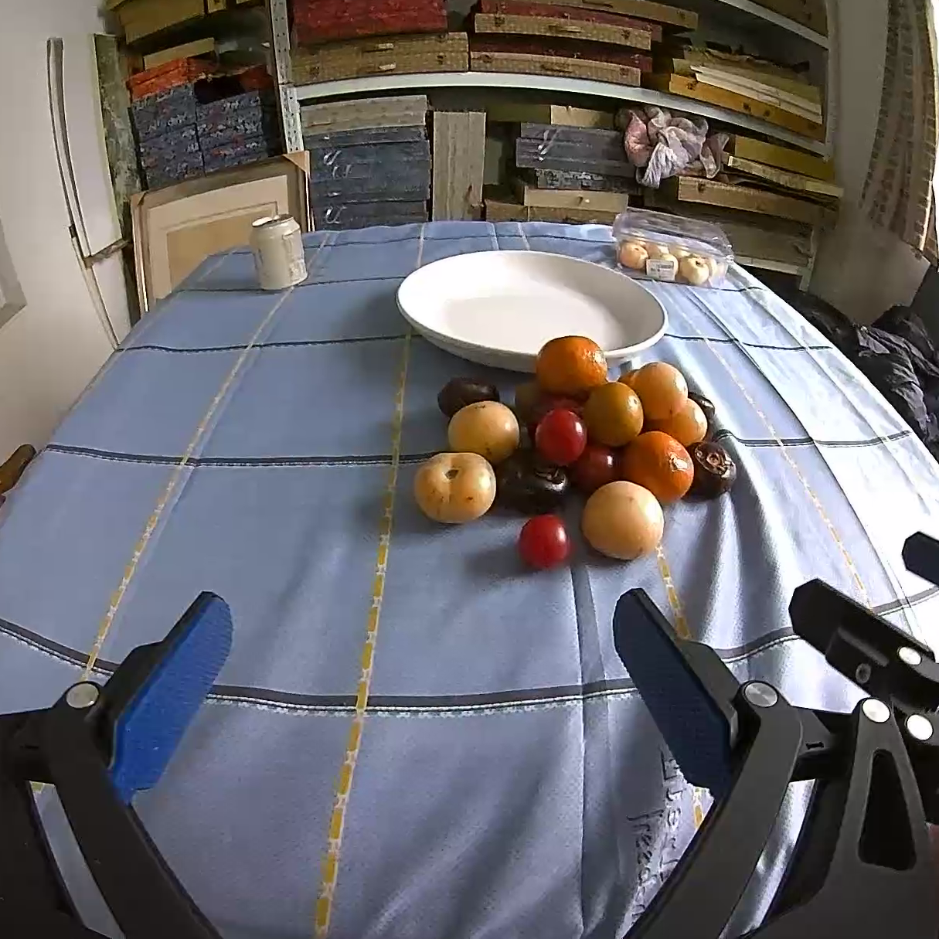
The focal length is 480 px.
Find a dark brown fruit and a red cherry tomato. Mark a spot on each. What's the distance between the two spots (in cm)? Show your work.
Dark brown fruit: pixel (458, 392), depth: about 30.9 cm
Red cherry tomato: pixel (544, 539), depth: about 23.4 cm
Difference in the image plane: about 9.3 cm
Depth difference = 30.9 - 23.4 = 7.5 cm
Distance = sqrt(difference in the image plane^2 + depth difference^2) = sqrt(9.3^2 + 7.5^2) = 11.9 cm
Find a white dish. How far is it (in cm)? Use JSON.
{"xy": [488, 309], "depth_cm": 45.7}
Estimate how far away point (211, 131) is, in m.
1.201
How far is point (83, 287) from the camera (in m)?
1.166
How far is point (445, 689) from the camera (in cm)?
19.5
